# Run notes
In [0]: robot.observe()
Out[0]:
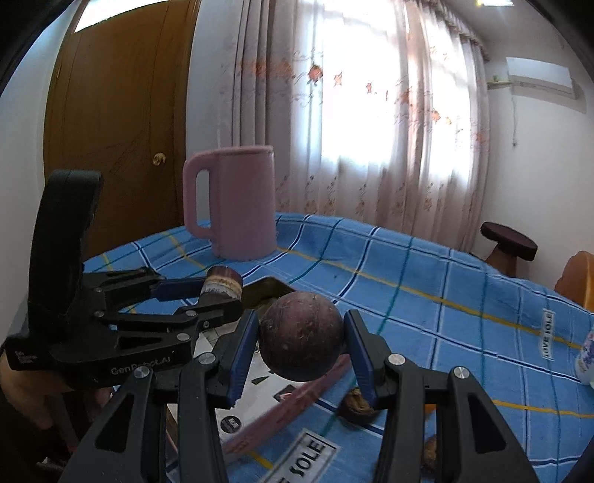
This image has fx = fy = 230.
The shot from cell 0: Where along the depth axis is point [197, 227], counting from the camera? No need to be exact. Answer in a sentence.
Point [197, 227] sits about 39cm away.
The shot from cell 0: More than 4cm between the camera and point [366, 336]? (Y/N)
Y
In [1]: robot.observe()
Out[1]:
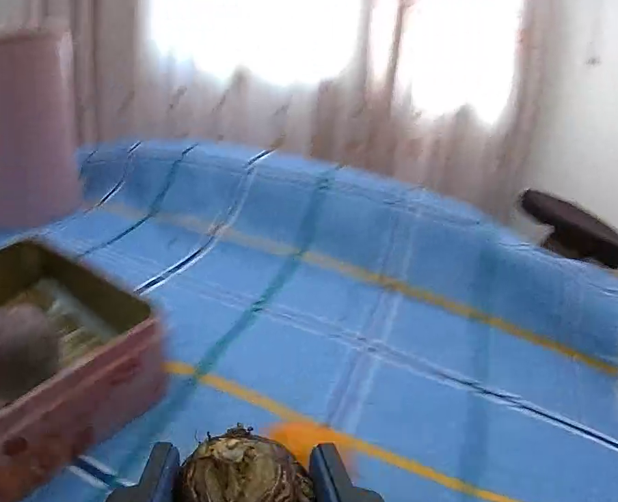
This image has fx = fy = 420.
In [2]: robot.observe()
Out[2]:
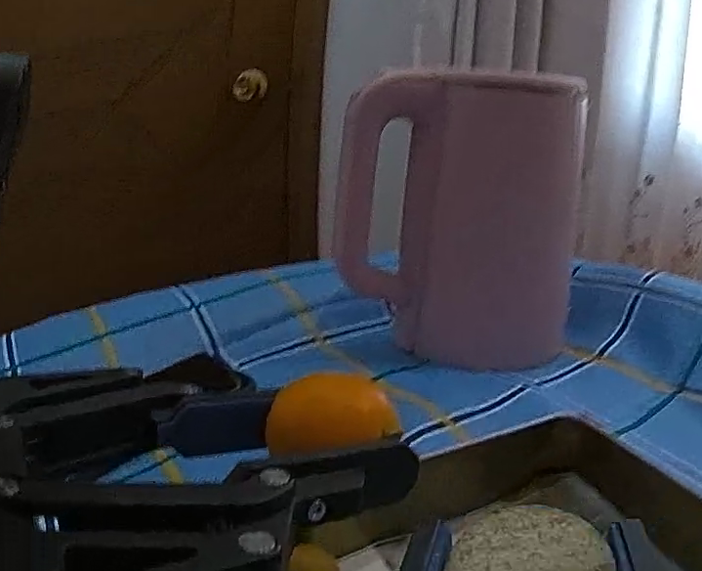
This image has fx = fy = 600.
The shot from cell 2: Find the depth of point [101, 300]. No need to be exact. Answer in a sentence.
It's 108cm away.
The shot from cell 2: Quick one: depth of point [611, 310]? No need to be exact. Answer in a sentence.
I'd say 46cm.
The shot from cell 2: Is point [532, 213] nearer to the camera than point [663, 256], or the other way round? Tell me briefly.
Point [532, 213], it seems.
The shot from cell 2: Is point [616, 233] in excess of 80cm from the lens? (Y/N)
Y
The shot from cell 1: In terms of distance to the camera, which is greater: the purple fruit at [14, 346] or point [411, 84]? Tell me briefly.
Looks like point [411, 84].
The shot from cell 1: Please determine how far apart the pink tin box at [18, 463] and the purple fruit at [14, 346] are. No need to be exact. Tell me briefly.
Straight line: 6cm.
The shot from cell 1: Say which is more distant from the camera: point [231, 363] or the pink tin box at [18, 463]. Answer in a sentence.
I think point [231, 363].
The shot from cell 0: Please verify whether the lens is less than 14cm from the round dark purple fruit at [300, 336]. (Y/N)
Y
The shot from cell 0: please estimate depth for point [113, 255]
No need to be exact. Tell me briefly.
Approximately 36cm.
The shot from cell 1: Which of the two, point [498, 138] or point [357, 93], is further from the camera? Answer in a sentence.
The farther one is point [498, 138].
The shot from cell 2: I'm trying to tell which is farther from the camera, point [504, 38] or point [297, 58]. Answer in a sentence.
That would be point [297, 58].
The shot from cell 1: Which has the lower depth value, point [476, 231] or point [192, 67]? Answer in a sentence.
That's point [476, 231].
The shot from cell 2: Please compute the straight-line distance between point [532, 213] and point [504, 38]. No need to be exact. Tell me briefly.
Just about 63cm.
